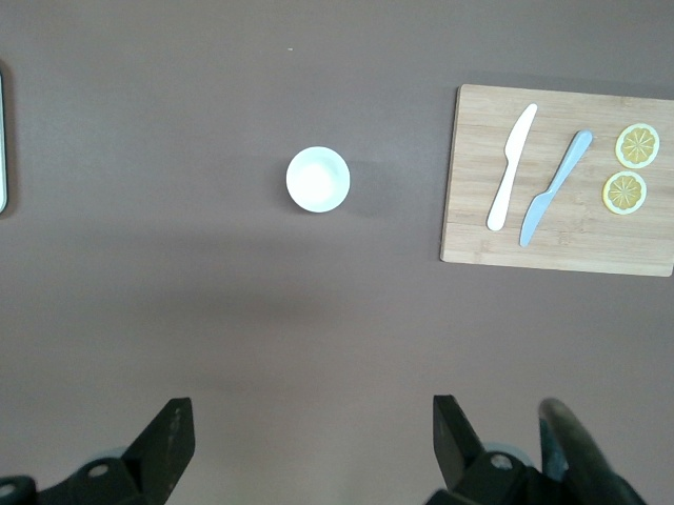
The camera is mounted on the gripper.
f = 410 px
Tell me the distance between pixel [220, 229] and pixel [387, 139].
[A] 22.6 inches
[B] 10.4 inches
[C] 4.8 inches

B

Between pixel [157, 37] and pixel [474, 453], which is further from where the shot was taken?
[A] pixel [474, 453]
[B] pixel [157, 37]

B

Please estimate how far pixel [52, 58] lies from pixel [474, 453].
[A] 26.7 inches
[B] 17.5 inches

A

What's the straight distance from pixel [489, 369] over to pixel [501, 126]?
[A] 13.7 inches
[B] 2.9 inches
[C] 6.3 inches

A

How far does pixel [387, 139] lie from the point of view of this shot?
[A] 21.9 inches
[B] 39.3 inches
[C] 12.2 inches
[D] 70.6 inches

A

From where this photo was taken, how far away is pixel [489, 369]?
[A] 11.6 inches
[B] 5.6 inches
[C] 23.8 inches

C

